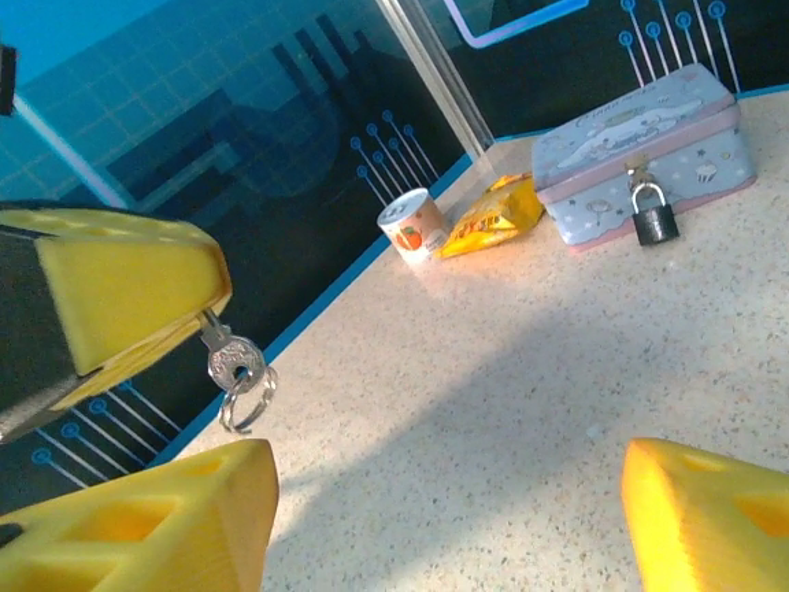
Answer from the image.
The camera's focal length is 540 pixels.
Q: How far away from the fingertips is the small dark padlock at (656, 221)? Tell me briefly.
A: From the fingertips, the distance to the small dark padlock at (656, 221) comes to 40.0 cm.
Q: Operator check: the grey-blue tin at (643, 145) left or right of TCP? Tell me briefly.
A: Horizontally, the grey-blue tin at (643, 145) is offset from the gripper to the right.
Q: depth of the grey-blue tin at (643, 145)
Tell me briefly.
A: The camera sees the grey-blue tin at (643, 145) at a depth of 43.8 cm.
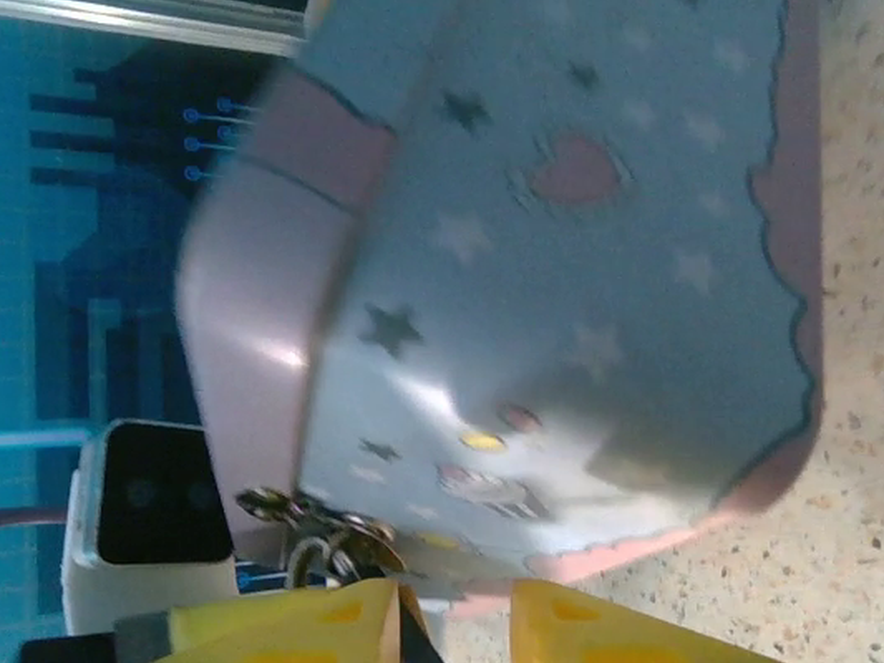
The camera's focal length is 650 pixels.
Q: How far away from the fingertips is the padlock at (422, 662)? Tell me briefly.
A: From the fingertips, the distance to the padlock at (422, 662) comes to 3.1 cm.
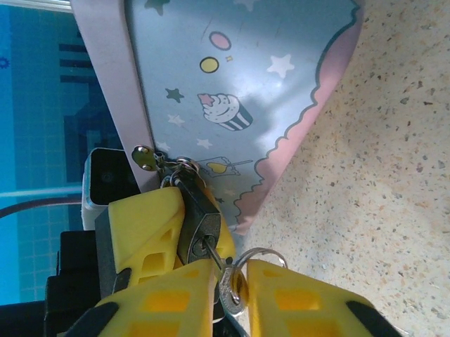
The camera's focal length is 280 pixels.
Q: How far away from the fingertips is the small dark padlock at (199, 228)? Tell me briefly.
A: From the fingertips, the distance to the small dark padlock at (199, 228) comes to 2.4 cm.
